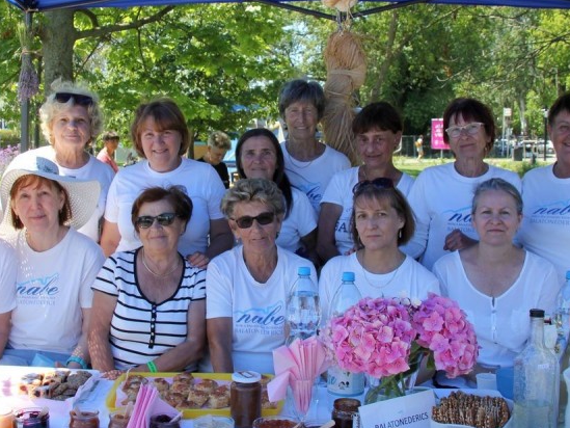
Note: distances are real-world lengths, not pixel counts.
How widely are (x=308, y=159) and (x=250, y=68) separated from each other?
6.20m

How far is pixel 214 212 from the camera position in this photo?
3.52 meters

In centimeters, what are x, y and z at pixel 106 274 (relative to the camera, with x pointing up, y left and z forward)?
(-26, 78, 294)

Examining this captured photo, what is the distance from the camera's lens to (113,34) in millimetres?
9719

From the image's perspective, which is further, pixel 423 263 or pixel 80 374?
pixel 423 263

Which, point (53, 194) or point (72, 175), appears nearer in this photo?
point (53, 194)

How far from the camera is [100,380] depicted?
2.45 metres

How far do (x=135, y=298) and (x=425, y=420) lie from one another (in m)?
1.40

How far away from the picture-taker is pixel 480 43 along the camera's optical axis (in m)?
19.4

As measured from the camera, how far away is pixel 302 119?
3757mm

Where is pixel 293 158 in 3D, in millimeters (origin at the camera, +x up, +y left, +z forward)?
(317, -48, 3840)

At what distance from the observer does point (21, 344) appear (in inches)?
118

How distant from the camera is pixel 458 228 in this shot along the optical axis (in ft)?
10.6

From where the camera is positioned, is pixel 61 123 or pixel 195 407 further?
pixel 61 123

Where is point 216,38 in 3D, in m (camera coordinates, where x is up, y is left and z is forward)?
(2.36, 0.92, 9.07)

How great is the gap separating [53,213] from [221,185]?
0.86 meters

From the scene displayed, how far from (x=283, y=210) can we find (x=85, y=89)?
1728mm

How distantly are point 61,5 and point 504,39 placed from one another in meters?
11.2

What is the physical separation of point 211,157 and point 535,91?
16.0 m

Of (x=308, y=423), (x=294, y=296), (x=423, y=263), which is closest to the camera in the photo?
(x=308, y=423)

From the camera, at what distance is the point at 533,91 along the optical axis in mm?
23465

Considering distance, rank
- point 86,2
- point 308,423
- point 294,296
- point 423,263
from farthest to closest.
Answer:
point 86,2
point 423,263
point 294,296
point 308,423

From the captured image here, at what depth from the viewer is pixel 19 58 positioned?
26.8 feet
